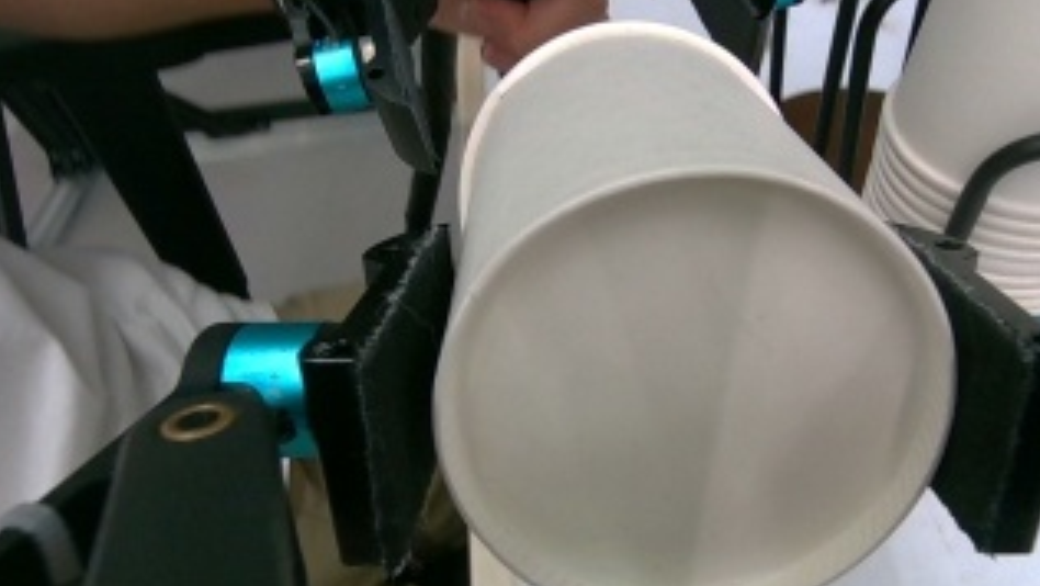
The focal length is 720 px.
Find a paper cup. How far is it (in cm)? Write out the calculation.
Position in the image: (696, 373)
Edges: (464, 514), (837, 180)
Span in pixels = √((837 − 464)² + (514 − 180)²) = 501 px
Actual span ≈ 5.7 cm
Distance = focal length × actual span / span in pixels = 720 × 5.7 / 501 = 8.2 cm
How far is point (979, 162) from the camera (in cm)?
18.0
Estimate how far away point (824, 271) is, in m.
0.077
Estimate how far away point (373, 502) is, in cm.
7.9
